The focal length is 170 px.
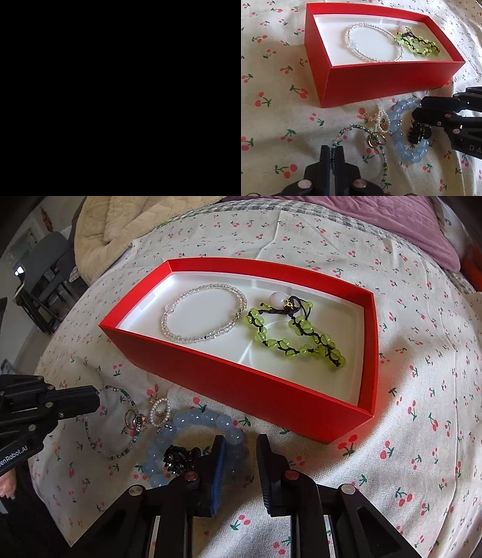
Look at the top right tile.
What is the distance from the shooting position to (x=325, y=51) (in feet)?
0.38

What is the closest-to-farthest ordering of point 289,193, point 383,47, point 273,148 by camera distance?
1. point 289,193
2. point 273,148
3. point 383,47

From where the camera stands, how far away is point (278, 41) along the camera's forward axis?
6.66 inches

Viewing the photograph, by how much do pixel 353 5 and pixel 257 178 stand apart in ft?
0.64

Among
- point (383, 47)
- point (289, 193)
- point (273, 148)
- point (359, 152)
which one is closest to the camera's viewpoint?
point (289, 193)

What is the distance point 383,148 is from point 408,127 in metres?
0.04

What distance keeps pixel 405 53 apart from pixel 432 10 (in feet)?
1.00

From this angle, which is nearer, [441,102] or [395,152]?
[395,152]

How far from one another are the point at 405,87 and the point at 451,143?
0.08 metres

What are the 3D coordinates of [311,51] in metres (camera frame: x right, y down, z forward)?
(-0.049, -0.047, 0.158)

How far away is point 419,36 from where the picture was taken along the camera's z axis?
197mm

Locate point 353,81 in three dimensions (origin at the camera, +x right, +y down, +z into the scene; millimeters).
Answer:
(-7, -14, 133)

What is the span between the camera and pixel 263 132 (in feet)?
0.38

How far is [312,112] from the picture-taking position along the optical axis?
0.14 m

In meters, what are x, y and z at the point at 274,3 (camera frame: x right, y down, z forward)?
(-0.129, -0.154, 0.207)

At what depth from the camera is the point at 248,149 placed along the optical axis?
106 mm

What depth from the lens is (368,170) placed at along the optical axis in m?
0.14

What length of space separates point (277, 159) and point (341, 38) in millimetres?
126

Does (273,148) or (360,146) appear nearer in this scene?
(273,148)

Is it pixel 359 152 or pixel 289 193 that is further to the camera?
pixel 359 152

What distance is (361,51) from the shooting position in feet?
0.52

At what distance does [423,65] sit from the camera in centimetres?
15.2

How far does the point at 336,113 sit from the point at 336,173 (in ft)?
0.25
